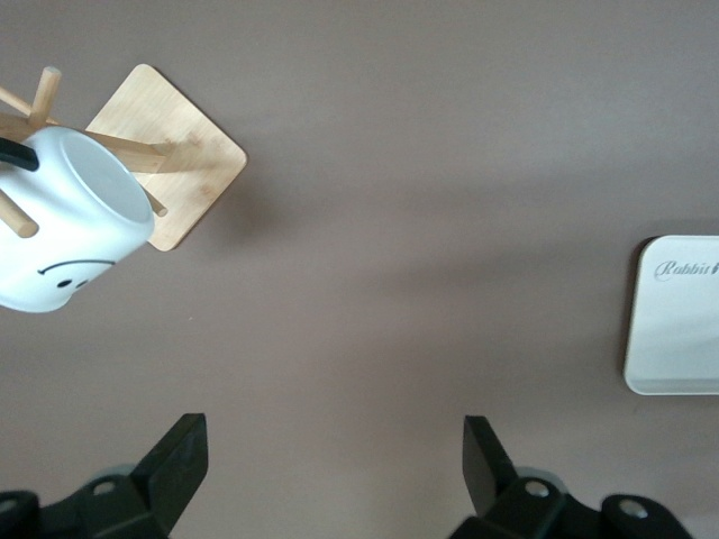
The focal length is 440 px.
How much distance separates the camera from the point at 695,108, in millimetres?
The depth is 536 millimetres.
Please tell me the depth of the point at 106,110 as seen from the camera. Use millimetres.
Its depth is about 499 millimetres.
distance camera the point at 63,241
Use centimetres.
I'd estimate 24 centimetres.
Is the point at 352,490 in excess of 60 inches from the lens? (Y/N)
N
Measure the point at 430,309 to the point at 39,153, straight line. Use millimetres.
About 444 millimetres apart.
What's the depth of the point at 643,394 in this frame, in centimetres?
About 61 centimetres from the camera.
